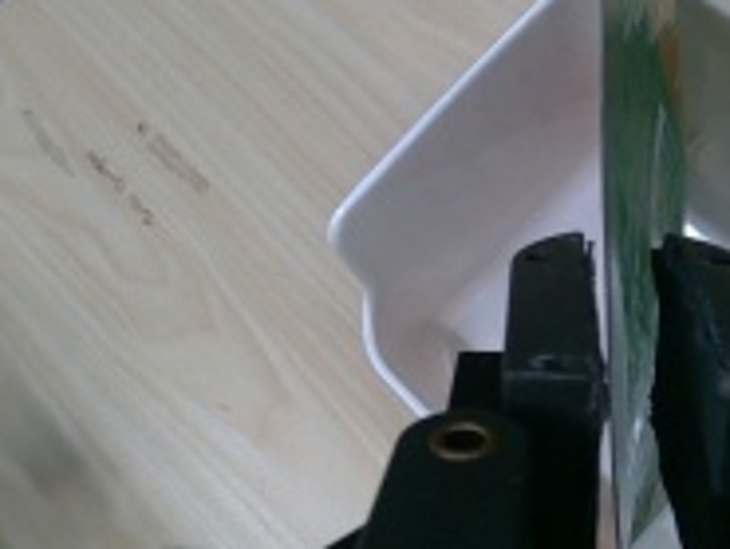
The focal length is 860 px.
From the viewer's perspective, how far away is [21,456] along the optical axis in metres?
0.368

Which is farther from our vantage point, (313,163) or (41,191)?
(41,191)

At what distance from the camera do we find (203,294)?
0.361 metres

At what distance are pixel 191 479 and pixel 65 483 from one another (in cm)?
5.3

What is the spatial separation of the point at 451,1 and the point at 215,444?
20.3 cm

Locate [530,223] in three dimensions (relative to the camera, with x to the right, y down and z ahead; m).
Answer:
(0.062, -0.019, 0.315)

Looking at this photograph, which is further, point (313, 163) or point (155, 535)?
point (313, 163)

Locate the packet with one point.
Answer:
(641, 65)

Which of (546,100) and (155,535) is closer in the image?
(546,100)

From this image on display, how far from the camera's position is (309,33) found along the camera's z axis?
15.11 inches

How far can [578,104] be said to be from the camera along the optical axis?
0.932ft

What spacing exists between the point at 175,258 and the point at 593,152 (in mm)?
175

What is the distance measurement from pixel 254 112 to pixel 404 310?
133 mm

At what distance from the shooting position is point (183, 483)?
33.9 centimetres

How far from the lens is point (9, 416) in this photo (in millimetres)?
376

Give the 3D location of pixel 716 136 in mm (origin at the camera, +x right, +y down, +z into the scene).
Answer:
(119, -47, 275)

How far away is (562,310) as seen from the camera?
0.085 meters

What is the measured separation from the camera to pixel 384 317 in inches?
11.04
